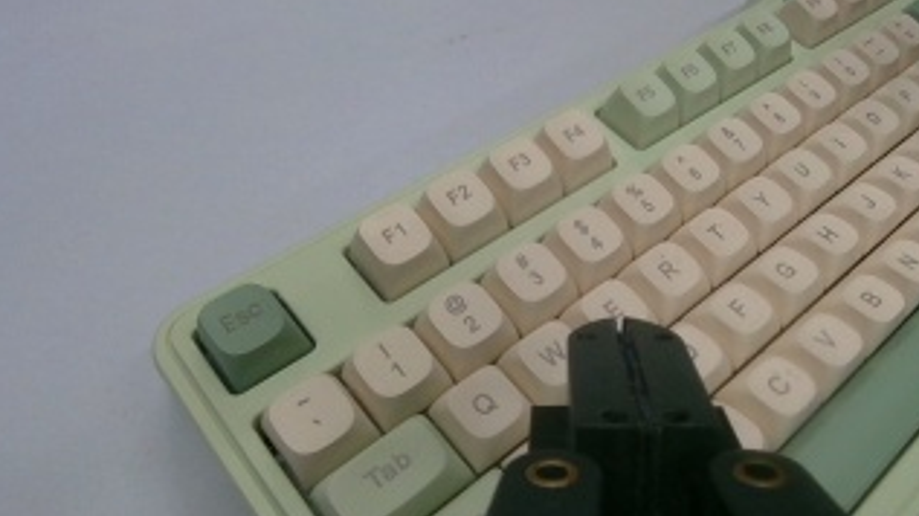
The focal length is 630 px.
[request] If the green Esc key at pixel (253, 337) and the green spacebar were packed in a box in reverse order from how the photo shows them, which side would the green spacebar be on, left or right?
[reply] left
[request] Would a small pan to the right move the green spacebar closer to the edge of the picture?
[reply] no
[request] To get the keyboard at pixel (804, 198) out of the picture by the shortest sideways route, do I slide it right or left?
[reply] right
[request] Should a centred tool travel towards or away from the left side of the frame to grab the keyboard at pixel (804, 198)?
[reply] away from
